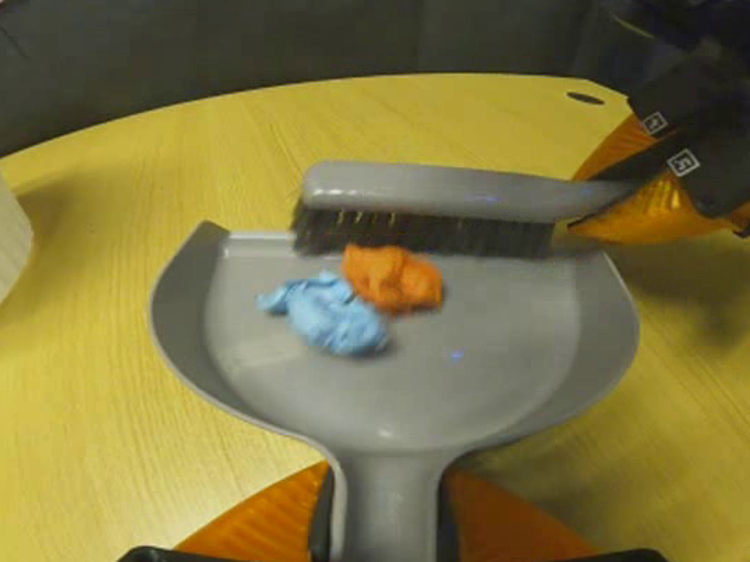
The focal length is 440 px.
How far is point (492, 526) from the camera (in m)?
0.101
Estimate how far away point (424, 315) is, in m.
0.209
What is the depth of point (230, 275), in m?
0.217
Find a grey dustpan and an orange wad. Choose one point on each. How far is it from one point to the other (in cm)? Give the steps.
Grey dustpan: at (398, 347), depth ≈ 19.5 cm
Orange wad: at (392, 278), depth ≈ 19.6 cm
Difference across the image ≈ 3.5 cm
Depth difference = 19.6 − 19.5 = 0.1 cm
Straight-line distance = √(difference across the image² + depth difference²) = √(3.5² + 0.1²) = 3.5 cm
